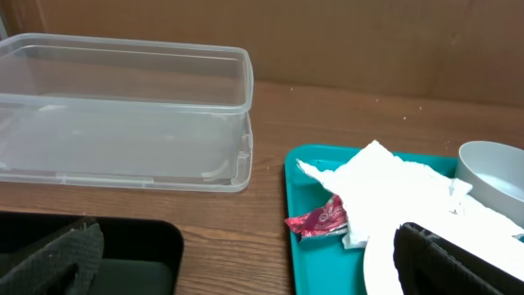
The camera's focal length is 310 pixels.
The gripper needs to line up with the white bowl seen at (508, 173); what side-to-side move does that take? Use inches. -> Approximately 12.7 in to the right.
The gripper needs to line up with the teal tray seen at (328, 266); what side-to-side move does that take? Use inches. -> Approximately 2.7 in to the right.
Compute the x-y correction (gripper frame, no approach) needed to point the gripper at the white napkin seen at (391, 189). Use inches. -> It's 6.0 in to the right and 5.4 in down.
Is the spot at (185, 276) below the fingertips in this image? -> Yes.
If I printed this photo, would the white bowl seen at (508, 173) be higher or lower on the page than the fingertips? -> In the photo, the white bowl seen at (508, 173) appears higher than the fingertips.
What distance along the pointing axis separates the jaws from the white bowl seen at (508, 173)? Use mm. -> I'd say 245 mm.
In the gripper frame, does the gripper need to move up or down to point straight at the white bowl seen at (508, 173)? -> For pointing at the white bowl seen at (508, 173), the required vertical shift in the gripper's own frame is down.
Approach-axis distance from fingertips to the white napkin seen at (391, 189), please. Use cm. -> About 19.9 cm, forward only.
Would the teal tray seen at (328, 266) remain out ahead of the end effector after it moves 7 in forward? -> no
